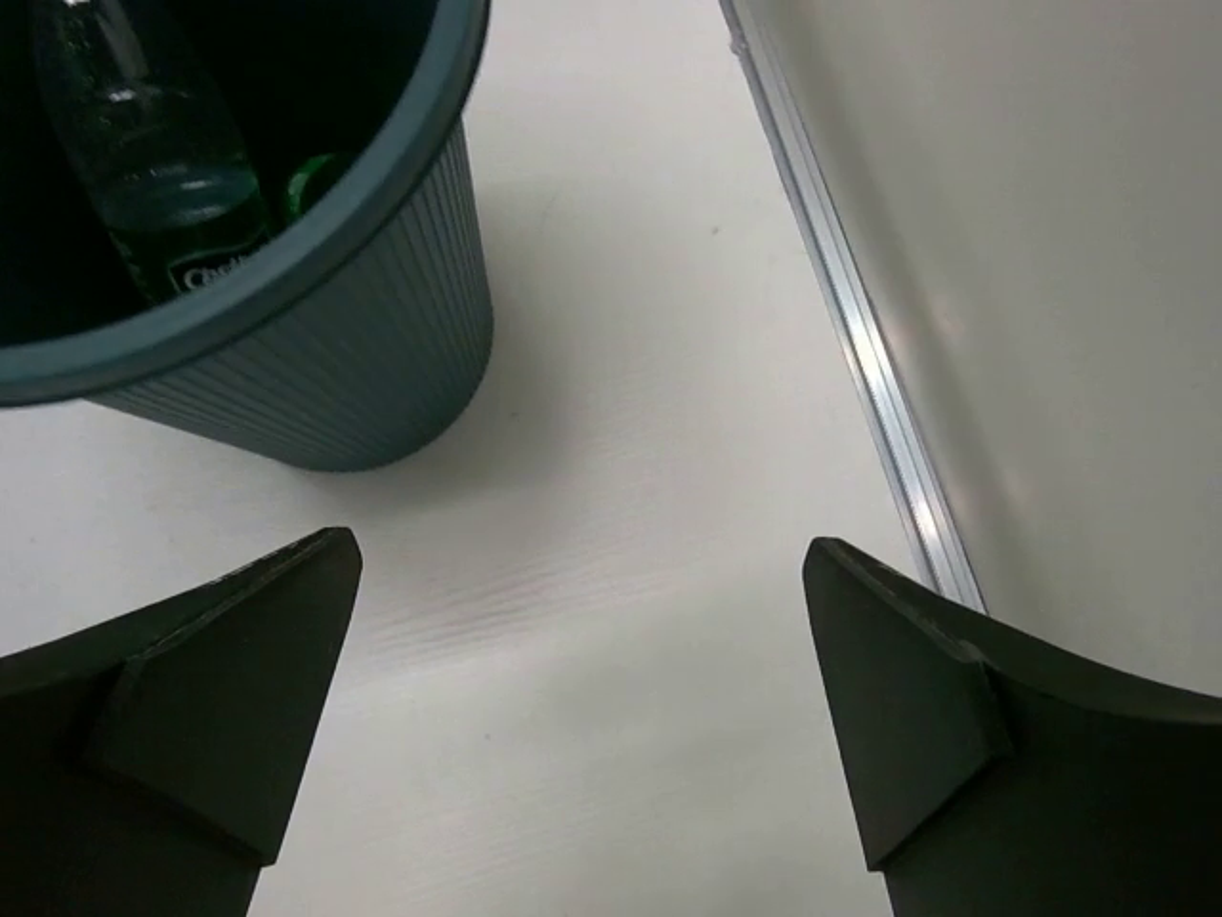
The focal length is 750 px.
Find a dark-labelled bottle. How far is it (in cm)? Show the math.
Pixel: (138, 113)
Opposite edges: (72, 166), (218, 93)
Span in the image = sqrt((218 - 72)^2 + (166 - 93)^2) = 163 px
Real span ≈ 6.3 cm
Distance = focal length * real span / span in the image = 750 * 6.3 / 163 = 29.0 cm
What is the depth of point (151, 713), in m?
0.085
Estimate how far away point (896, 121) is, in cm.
41.4
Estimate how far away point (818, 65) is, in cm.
46.1
